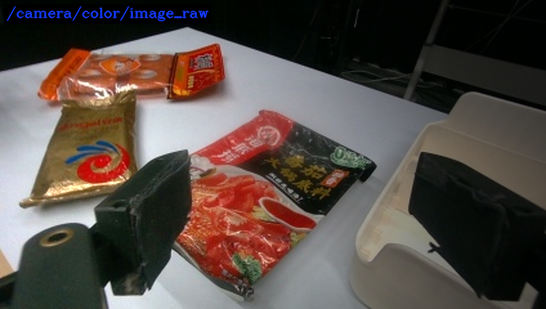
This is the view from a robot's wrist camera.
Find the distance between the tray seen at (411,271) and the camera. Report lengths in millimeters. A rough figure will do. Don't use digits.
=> one hundred forty-eight millimetres
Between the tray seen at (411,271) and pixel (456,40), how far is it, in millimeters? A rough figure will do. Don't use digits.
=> one thousand nine hundred fifteen millimetres
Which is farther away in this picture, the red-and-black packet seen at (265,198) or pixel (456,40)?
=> pixel (456,40)
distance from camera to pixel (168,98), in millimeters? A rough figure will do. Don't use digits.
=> four hundred eight millimetres
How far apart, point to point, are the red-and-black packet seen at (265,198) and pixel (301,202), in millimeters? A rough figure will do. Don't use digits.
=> thirty-three millimetres
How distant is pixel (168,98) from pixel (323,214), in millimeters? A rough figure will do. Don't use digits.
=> two hundred ninety-one millimetres
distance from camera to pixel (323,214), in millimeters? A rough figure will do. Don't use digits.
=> two hundred thirty-nine millimetres
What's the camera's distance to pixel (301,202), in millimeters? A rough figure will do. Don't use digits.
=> two hundred forty-nine millimetres
